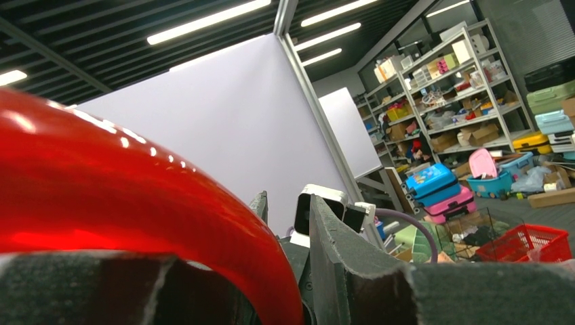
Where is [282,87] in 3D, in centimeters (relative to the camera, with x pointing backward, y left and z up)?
(-84.1, 3.0, 22.3)

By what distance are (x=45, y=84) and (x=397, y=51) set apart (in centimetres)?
470.5

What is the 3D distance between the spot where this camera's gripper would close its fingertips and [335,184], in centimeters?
71.6

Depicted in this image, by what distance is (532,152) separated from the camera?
10.979 feet

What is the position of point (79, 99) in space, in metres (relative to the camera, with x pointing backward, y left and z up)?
(-2.910, 2.139, 0.665)

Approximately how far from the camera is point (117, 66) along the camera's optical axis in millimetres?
2675

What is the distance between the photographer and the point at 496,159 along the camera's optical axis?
11.491 feet

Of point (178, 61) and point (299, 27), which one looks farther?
point (299, 27)

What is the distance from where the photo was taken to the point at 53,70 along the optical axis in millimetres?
2360

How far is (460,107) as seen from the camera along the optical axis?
169.65 inches

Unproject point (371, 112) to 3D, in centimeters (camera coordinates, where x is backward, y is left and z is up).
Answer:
(-574.3, -154.8, 103.2)

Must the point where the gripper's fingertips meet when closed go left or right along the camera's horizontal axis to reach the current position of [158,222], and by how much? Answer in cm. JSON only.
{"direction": "left", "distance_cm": 2.1}

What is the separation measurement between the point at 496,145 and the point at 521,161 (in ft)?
2.029

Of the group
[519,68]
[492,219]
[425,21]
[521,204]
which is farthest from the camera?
[425,21]

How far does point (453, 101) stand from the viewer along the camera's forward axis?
4069 millimetres

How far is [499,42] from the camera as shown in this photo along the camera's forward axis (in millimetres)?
3638

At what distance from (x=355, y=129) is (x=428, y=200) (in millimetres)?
1576

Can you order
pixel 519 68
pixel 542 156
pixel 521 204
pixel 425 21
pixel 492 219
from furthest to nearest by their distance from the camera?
pixel 425 21, pixel 519 68, pixel 542 156, pixel 521 204, pixel 492 219

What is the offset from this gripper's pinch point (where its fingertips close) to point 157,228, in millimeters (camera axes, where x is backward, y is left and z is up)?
(102, 21, 7)

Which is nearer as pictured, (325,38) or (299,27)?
(299,27)

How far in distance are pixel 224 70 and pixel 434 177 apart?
2.366m

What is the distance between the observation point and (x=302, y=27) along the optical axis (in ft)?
12.380

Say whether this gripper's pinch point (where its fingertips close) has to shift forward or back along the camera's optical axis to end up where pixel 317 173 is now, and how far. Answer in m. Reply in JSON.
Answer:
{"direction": "forward", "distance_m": 0.696}

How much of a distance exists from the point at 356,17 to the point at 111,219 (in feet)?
15.327

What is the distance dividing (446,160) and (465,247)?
2.841 meters

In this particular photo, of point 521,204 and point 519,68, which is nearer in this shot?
point 521,204

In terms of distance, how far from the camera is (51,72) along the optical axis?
236.7 centimetres
